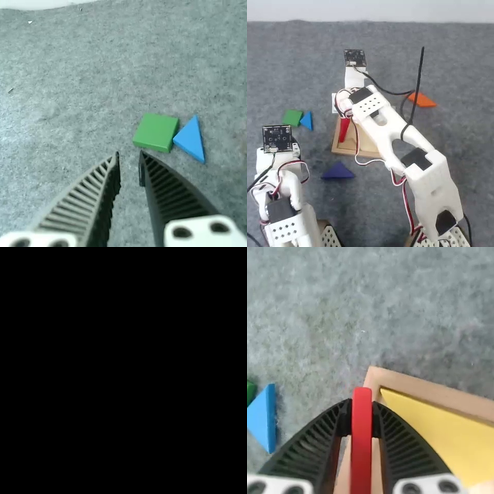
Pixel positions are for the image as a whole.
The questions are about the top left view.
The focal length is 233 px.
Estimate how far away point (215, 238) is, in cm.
6.8
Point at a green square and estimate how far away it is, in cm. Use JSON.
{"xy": [155, 132], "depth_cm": 19.3}
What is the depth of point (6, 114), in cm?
23.8
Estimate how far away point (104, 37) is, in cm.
28.7
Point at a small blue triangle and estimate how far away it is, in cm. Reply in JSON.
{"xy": [191, 139], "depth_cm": 18.6}
